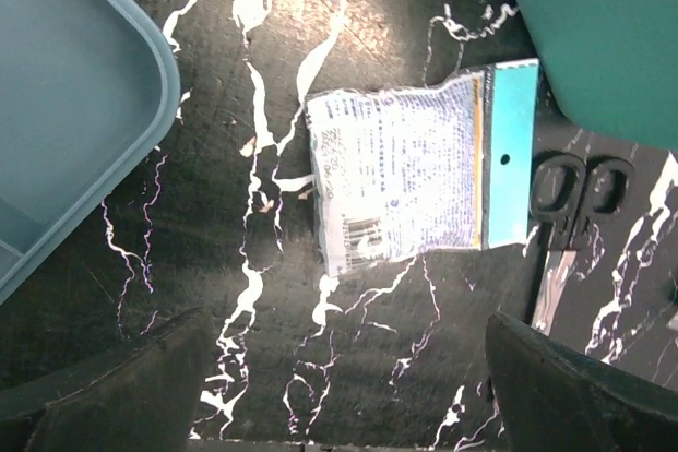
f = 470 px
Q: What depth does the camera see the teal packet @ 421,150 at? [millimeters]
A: 182 mm
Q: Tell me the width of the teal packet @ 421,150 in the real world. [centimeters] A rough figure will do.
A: 7 cm
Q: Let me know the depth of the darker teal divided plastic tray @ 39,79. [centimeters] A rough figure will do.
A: 14 cm
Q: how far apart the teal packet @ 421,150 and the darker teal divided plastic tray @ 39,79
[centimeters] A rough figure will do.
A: 13 cm
